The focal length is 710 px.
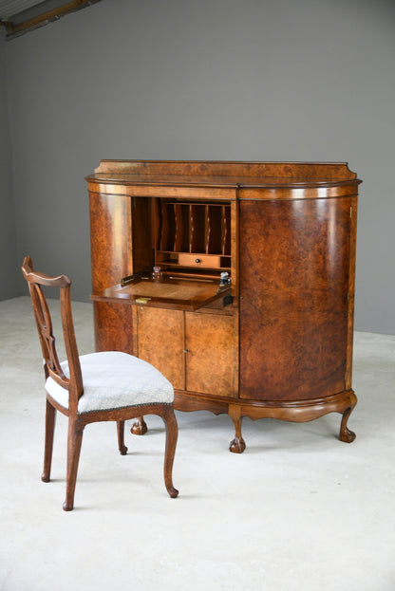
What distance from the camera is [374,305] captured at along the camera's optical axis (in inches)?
216

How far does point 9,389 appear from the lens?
171 inches

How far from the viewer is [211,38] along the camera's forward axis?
5.62 meters

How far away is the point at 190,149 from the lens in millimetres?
5871

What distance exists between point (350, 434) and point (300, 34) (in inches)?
124

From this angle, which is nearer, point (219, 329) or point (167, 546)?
point (167, 546)

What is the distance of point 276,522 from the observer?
9.23ft

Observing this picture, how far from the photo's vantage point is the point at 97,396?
2.79 m

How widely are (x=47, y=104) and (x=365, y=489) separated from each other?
4.69 metres

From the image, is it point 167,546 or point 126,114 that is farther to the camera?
point 126,114

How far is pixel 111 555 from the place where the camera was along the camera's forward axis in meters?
2.59

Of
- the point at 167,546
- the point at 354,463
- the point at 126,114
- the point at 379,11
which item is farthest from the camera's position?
the point at 126,114

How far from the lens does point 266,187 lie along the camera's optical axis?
3236mm

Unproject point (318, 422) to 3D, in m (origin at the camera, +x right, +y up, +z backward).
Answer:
(0.65, -0.68, -3.82)

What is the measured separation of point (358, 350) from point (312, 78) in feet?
6.72

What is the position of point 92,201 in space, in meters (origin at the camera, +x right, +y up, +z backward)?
(-0.54, 0.48, -3.67)

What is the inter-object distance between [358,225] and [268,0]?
1824 mm

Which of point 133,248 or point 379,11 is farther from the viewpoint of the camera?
point 379,11

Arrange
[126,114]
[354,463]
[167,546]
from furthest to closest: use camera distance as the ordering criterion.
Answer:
[126,114] → [354,463] → [167,546]

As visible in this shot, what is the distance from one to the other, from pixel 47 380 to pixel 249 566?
115 centimetres

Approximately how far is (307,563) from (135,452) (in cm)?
117

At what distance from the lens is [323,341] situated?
3.44 m

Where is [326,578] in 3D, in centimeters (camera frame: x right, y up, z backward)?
(44, -97, -245)
